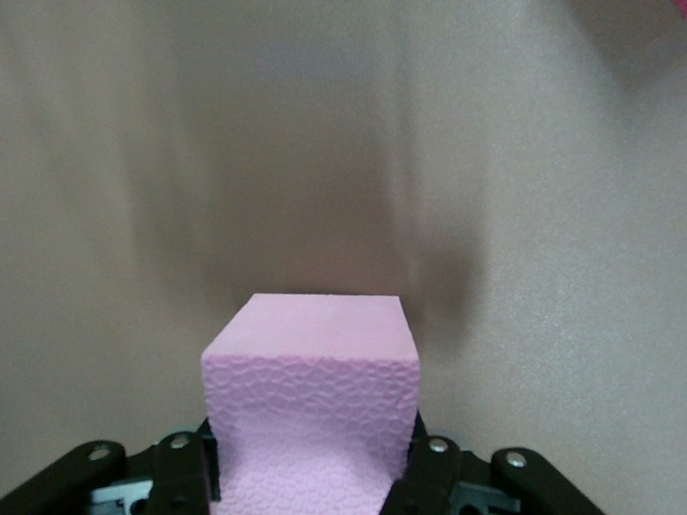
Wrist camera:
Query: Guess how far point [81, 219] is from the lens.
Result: 191 mm
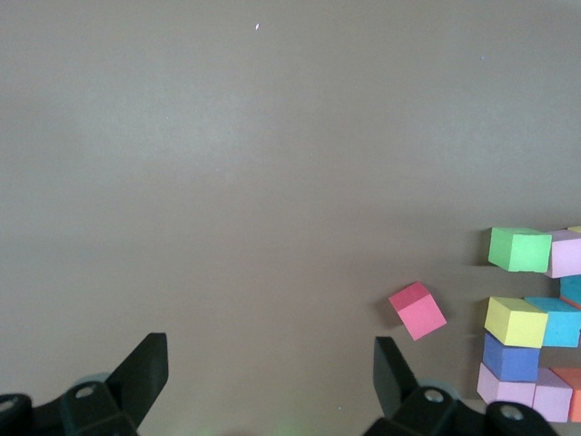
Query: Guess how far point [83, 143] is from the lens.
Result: 595 mm
